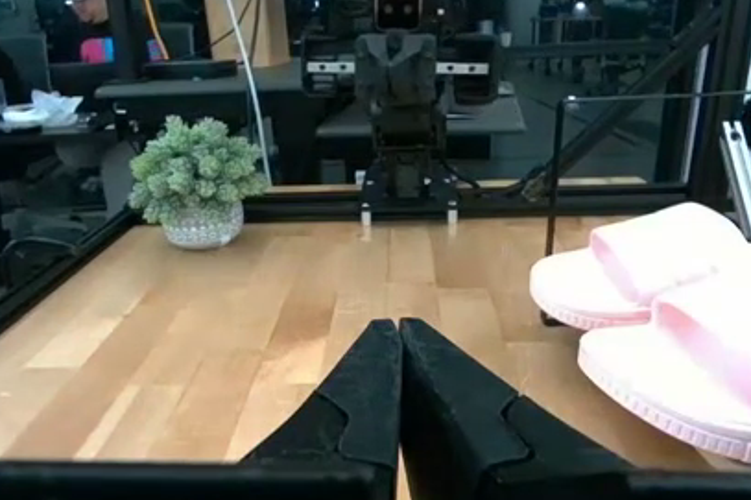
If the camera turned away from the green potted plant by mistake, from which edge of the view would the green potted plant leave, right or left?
left
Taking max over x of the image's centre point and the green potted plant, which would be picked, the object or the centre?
the centre
